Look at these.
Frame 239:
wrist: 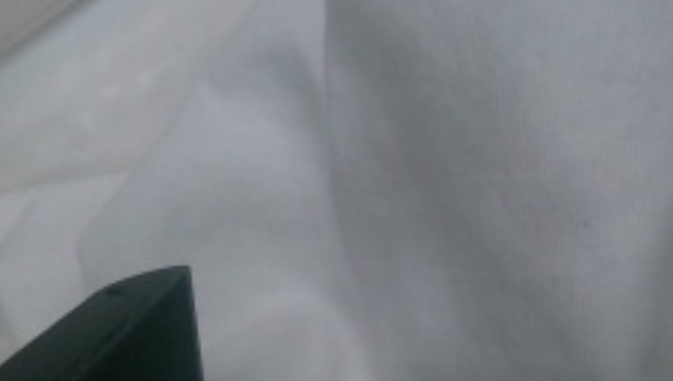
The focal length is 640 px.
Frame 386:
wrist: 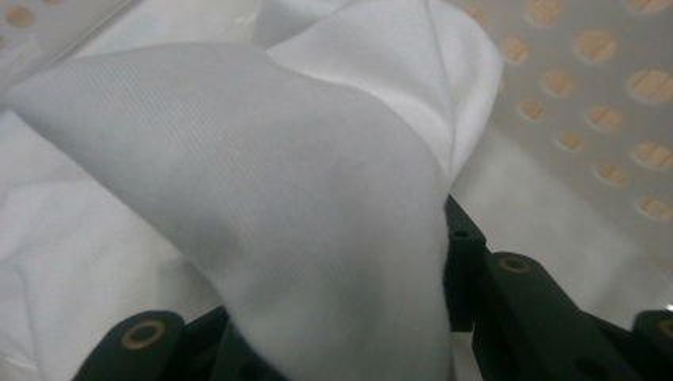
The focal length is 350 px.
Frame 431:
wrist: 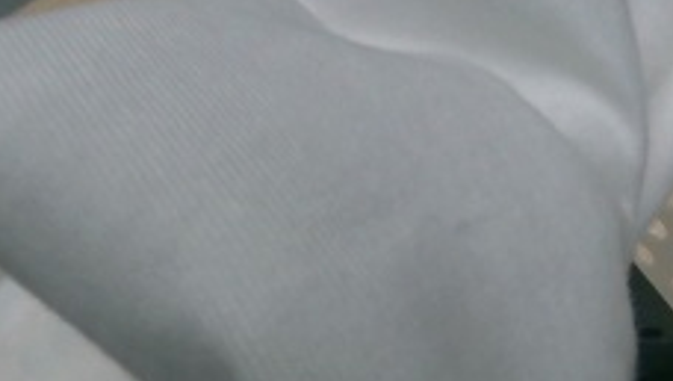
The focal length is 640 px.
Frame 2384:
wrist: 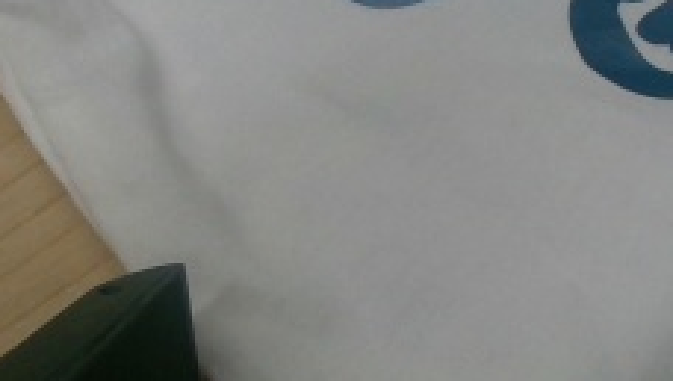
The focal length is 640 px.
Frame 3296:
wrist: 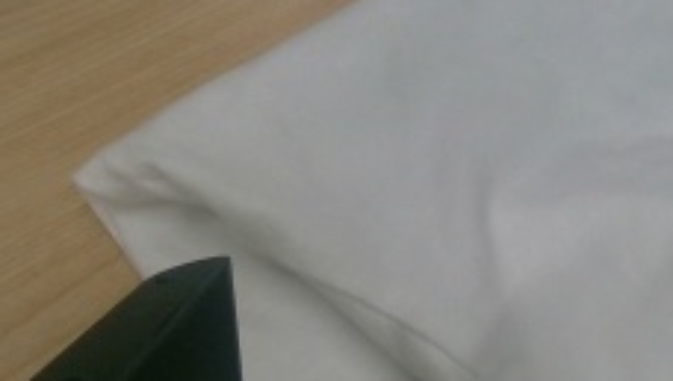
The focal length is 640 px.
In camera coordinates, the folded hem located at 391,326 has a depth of 151 mm.
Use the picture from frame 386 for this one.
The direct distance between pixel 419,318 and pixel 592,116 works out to 76 mm.
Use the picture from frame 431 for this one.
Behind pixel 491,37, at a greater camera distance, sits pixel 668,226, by 77 mm.
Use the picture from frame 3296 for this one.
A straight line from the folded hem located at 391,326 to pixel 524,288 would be 35 mm long.
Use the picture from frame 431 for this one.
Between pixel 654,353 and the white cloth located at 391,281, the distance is 42 mm.
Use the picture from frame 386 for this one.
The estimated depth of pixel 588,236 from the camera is 120 mm.
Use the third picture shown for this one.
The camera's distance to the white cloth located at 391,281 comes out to 57 mm.
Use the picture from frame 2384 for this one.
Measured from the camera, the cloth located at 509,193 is 112 mm away.
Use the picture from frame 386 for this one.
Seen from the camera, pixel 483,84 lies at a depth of 87 mm.
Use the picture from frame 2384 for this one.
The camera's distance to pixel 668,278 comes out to 99 mm.
